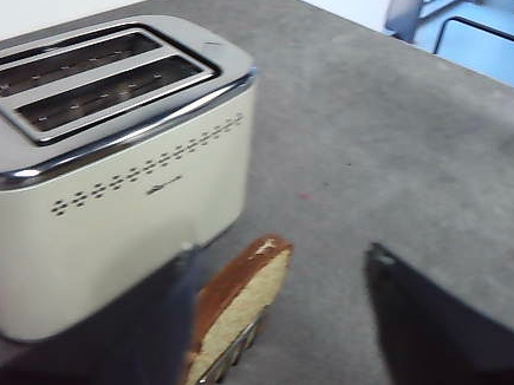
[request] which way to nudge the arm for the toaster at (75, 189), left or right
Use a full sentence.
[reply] In the photo, the toaster at (75, 189) is found to the left of the gripper.
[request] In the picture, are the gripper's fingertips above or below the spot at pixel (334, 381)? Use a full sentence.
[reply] The gripper's fingertips appear above the spot at pixel (334, 381) in the picture.
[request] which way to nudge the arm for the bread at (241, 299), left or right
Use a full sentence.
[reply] In the photo, the bread at (241, 299) is found to the left of the gripper.
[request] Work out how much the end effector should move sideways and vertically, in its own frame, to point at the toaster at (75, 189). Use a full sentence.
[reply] Move the gripper 13.1 centimeters to the left and 6.8 centimeters down.
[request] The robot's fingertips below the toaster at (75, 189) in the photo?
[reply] Yes.
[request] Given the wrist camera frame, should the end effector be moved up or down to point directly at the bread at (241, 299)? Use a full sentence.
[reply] In the camera picture, the jaws need to travel toward the bread at (241, 299) by going down.
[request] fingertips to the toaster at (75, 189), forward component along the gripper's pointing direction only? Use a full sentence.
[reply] Ignoring sideways offset, the toaster at (75, 189) is ahead of the fingertips along the gripper's pointing direction by 19.4 centimeters.
